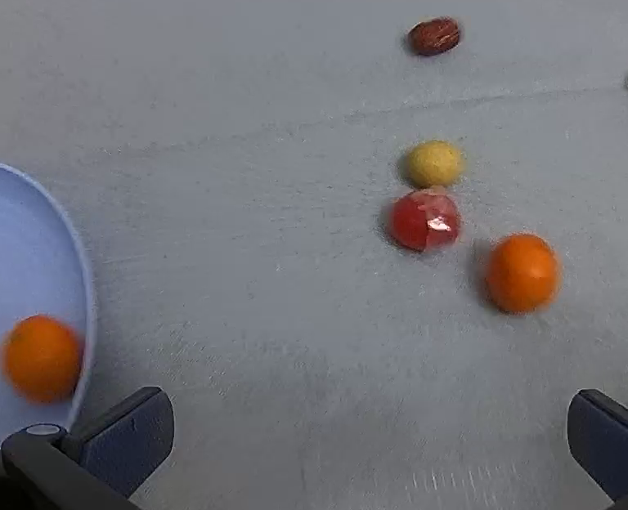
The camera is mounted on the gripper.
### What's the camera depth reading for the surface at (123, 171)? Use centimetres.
31.0 cm.

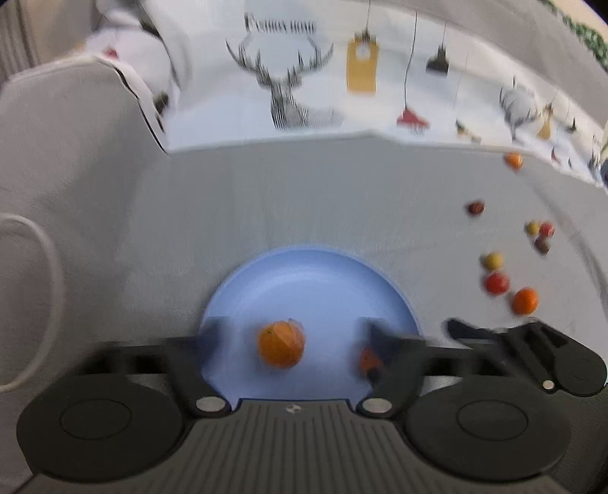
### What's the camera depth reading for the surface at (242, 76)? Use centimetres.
39.7 cm.

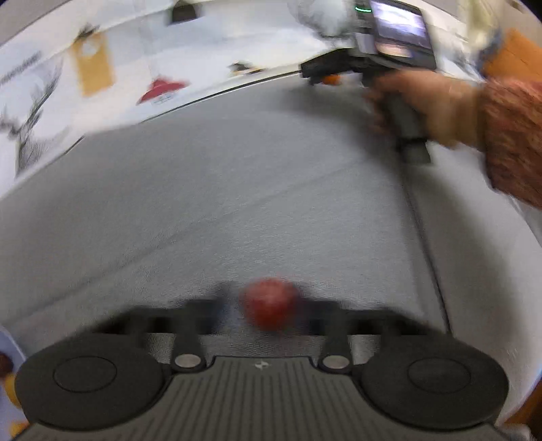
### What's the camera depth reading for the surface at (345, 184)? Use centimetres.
21.5 cm.

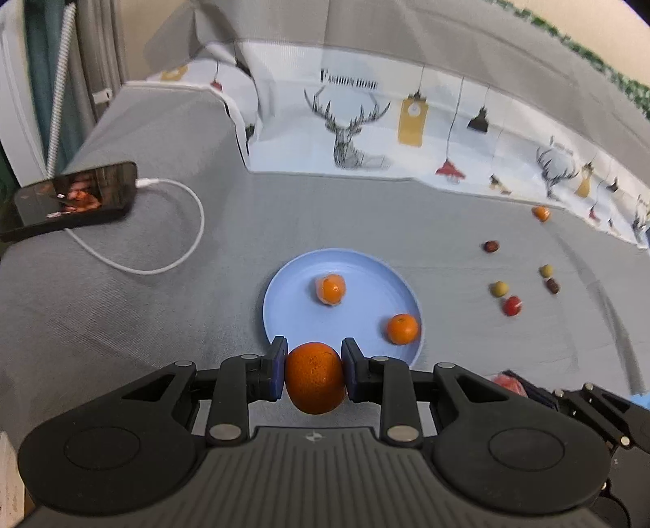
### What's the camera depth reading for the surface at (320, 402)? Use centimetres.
11.5 cm.

